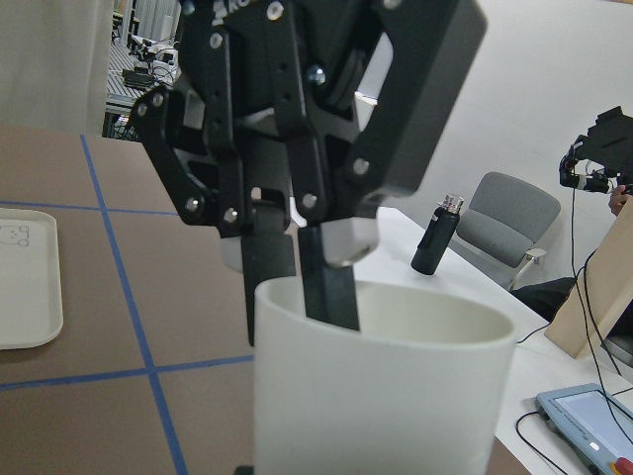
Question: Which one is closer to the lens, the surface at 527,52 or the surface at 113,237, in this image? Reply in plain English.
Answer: I'd say the surface at 113,237.

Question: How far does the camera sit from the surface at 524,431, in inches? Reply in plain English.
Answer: 31.5 inches.

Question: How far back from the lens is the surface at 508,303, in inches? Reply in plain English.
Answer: I'd estimate 50.2 inches.

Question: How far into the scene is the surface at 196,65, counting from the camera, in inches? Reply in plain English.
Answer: 7.0 inches, roughly.

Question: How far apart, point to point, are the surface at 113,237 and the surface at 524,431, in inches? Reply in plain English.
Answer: Close to 30.5 inches.

